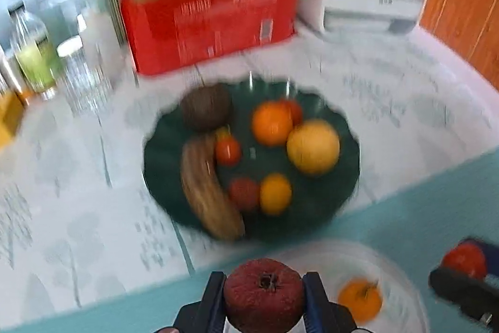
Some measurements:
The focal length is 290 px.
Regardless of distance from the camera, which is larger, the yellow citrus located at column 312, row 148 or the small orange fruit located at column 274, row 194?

the yellow citrus

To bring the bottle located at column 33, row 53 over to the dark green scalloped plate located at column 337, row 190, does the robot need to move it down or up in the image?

down

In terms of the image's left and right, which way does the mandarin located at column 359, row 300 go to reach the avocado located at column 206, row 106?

left

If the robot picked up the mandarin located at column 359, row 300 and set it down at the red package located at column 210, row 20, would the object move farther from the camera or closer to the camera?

farther

